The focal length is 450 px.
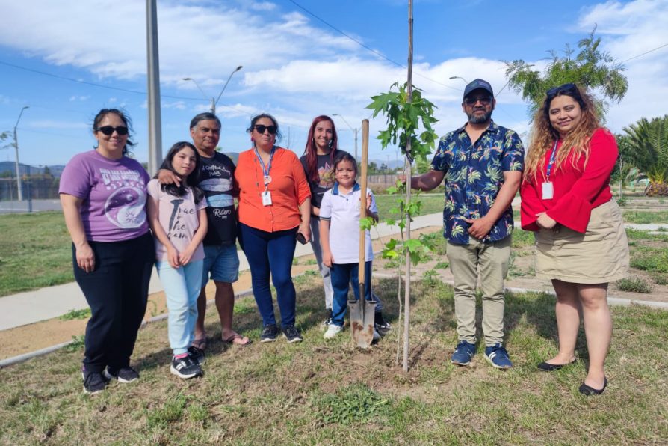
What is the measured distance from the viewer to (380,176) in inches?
2137

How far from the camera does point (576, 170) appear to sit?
2.84 meters

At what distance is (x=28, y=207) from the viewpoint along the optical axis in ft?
87.8

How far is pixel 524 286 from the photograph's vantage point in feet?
18.5

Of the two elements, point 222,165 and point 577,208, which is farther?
point 222,165

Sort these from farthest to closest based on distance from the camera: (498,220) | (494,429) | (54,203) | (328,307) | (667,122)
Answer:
(54,203)
(667,122)
(328,307)
(498,220)
(494,429)

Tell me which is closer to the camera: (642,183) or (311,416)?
(311,416)

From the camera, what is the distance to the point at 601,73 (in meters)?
19.7

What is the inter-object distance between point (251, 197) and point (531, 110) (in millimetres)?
19280

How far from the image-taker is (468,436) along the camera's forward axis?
98.4 inches

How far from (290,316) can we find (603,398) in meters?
2.42

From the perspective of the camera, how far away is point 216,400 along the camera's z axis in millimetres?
2980

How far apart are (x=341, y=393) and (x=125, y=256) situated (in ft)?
5.72

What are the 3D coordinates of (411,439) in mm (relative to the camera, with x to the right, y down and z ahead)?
(427, 1195, 2506)

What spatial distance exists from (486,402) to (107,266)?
103 inches

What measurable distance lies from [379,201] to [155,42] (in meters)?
17.8

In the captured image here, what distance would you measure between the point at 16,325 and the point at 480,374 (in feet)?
15.0

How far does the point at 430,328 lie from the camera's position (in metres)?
4.25

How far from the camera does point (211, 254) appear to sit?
3766 mm

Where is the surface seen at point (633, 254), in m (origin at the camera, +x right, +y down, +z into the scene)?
(4.79, 0.50, 7.25)

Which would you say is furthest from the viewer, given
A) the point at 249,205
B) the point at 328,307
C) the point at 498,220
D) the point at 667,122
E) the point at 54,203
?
the point at 54,203

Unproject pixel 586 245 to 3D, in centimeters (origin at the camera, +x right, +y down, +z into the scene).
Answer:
(160, 14, 287)

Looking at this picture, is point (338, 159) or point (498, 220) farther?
point (338, 159)
